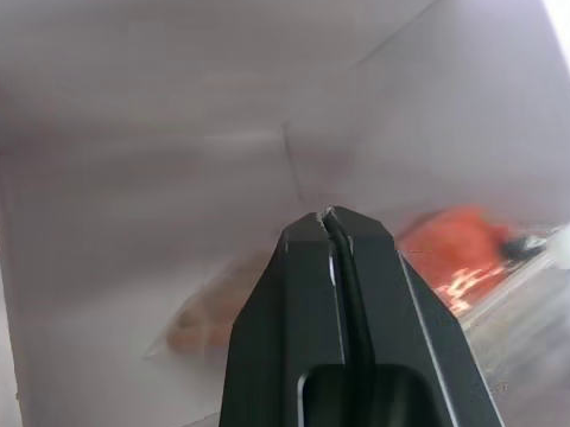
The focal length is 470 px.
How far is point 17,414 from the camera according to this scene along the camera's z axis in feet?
0.310

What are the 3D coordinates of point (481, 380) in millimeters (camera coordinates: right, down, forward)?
(25, 21, 60)

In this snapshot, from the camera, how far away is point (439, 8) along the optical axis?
0.495 feet

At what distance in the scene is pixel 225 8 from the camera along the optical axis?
0.119 meters

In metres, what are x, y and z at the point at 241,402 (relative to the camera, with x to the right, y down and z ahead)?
(-0.005, 0.023, 0.058)

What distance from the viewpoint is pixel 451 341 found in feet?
0.208

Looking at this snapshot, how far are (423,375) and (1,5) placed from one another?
105 millimetres

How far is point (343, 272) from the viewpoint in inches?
2.83

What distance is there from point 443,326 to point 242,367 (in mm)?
28

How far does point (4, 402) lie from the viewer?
9.4 centimetres

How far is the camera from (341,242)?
0.251 feet

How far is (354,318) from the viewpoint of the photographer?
65 mm

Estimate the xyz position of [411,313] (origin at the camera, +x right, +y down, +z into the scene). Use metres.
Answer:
(0.017, 0.014, 0.064)

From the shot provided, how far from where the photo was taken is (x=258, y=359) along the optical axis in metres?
0.062

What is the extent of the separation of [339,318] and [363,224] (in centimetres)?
2.4
